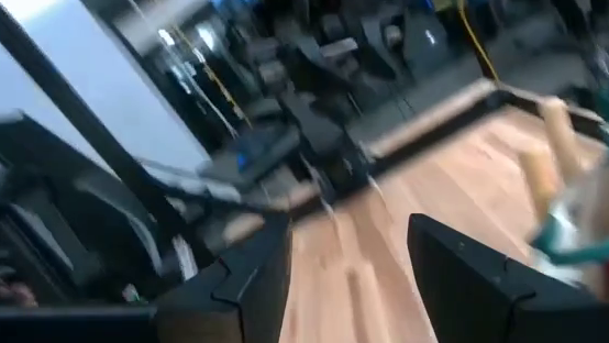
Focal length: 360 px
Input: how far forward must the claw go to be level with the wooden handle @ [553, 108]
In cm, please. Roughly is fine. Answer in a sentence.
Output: Along the gripper's pointing direction, the wooden handle @ [553, 108] lies ahead of the fingertips by 19 cm.
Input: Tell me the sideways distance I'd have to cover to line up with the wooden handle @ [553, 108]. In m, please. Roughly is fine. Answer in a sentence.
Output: The lateral move that lines the hand up with the wooden handle @ [553, 108] is 0.18 m to the right.
